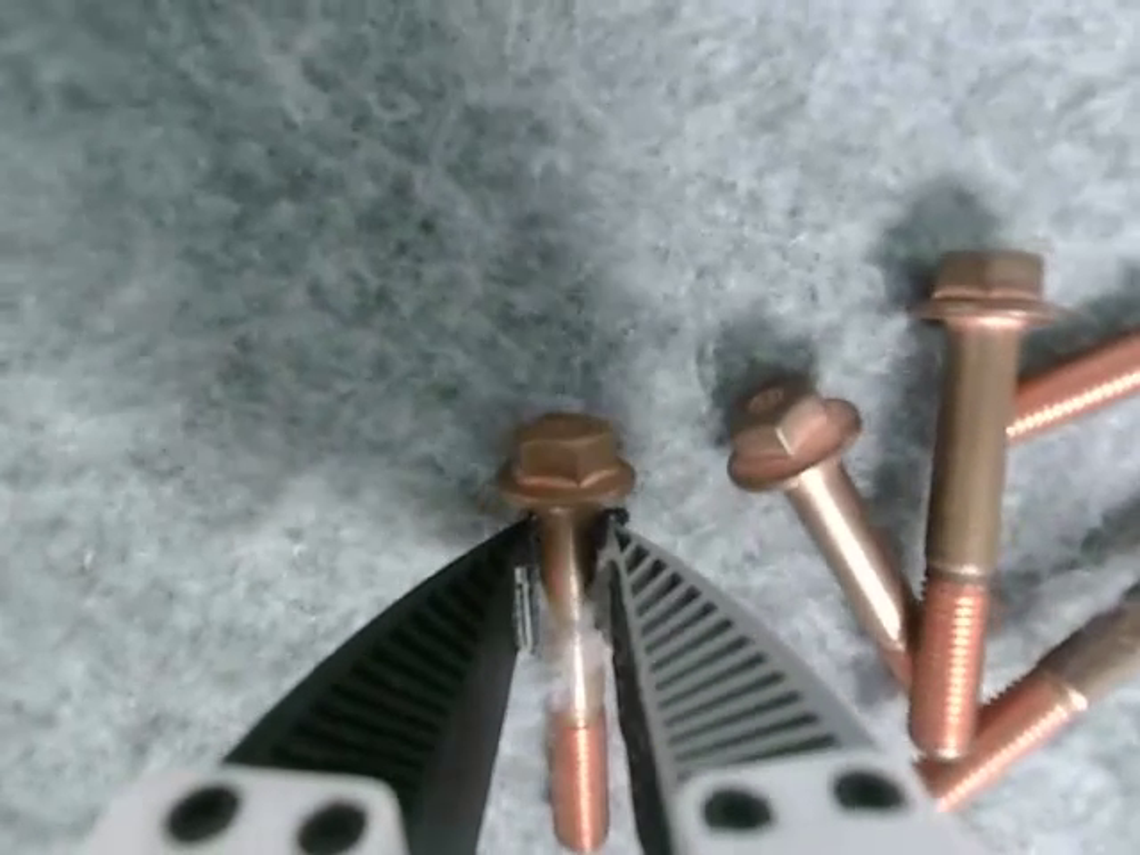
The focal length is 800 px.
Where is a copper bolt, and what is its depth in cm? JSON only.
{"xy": [987, 293], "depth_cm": 10.7}
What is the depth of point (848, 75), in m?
0.105
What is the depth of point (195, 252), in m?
0.114
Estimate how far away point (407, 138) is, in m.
0.105
